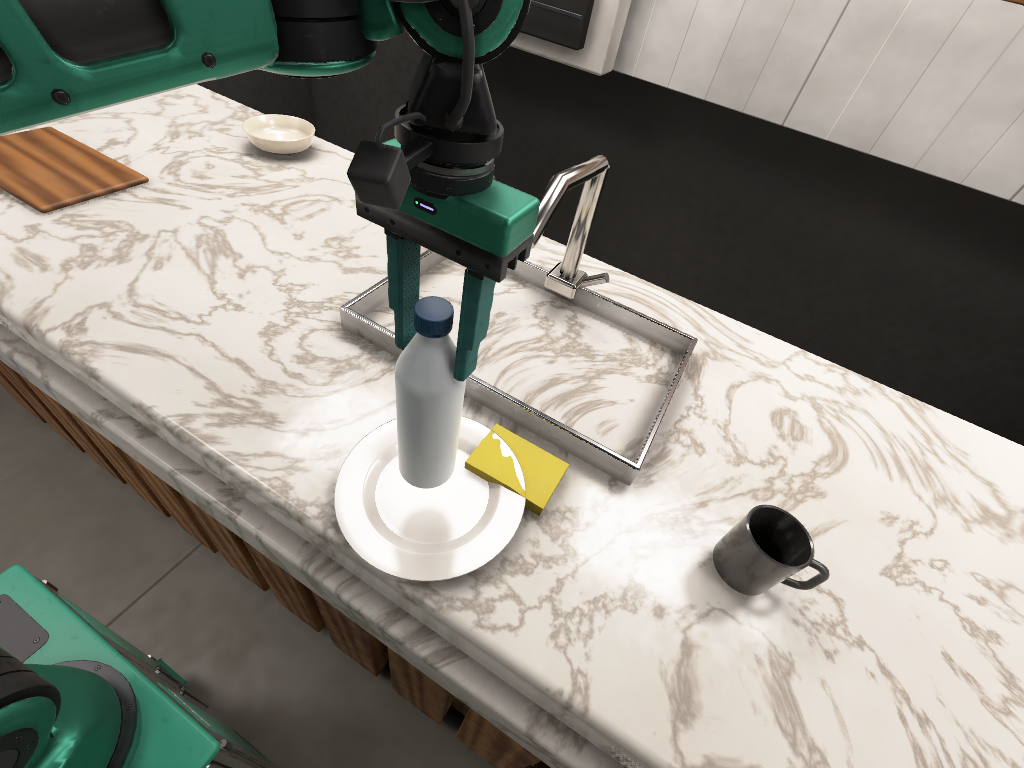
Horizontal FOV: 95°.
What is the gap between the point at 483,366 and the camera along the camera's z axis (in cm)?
85.4

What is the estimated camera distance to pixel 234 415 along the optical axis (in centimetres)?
69.9

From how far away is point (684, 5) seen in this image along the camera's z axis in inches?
69.47

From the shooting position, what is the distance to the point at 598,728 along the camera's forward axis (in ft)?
1.687

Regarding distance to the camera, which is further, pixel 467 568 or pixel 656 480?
pixel 656 480

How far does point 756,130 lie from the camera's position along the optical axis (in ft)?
7.054

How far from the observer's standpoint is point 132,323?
788mm

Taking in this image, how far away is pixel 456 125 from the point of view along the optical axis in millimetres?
268

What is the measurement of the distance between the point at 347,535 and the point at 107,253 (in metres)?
0.779

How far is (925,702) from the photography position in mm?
581

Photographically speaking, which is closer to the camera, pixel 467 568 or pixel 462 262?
pixel 462 262

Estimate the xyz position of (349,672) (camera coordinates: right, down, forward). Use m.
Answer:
(-0.442, 0.785, 1.278)

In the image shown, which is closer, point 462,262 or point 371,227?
point 462,262

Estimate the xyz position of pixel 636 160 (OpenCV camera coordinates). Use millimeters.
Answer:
(657, -1179, 2479)

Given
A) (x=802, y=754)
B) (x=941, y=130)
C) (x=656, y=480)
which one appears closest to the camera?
(x=802, y=754)

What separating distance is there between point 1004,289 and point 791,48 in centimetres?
143.5

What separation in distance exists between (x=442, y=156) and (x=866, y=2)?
81.10 inches

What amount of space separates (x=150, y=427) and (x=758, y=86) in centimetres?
220.2

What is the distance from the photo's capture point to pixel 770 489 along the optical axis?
2.521ft

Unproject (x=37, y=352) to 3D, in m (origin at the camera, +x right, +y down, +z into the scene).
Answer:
(-0.822, -0.055, 0.814)

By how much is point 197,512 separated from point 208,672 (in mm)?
466

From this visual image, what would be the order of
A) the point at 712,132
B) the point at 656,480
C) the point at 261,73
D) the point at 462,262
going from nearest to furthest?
the point at 462,262 < the point at 656,480 < the point at 712,132 < the point at 261,73

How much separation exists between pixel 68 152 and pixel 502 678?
4.754 ft
